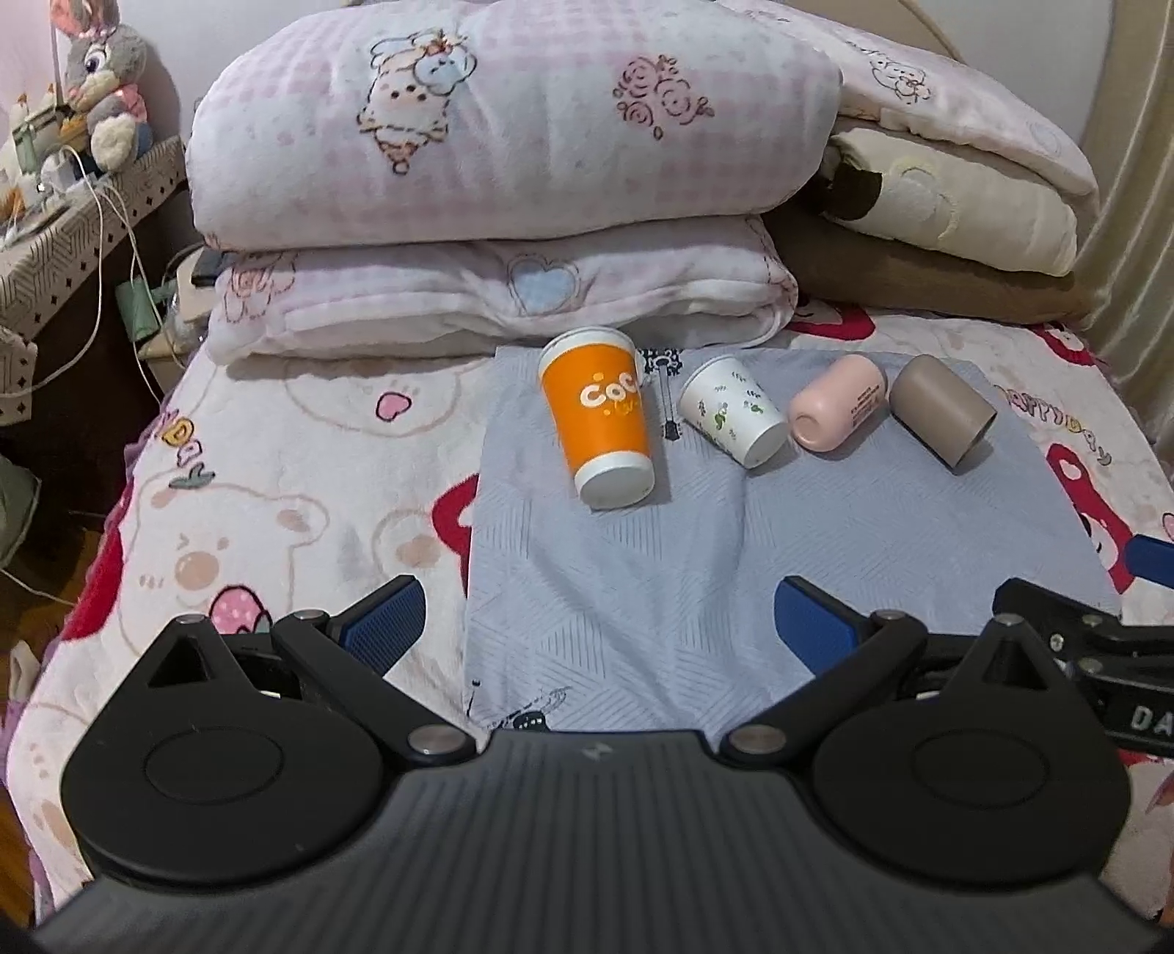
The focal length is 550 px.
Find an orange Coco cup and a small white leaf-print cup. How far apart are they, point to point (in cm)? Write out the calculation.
Orange Coco cup: pixel (588, 365), depth ~ 43.9 cm
Small white leaf-print cup: pixel (723, 402), depth ~ 44.2 cm
Offset across the image ~ 11.5 cm
Depth offset = 44.2 - 43.9 = 0.3 cm
Distance = sqrt(offset across the image**2 + depth offset**2) = sqrt(11.5**2 + 0.3**2) = 11.5 cm
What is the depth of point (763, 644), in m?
0.36
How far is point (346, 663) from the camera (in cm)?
7.8
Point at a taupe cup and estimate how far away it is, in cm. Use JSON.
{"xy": [947, 415], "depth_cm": 45.0}
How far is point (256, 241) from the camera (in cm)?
41.7
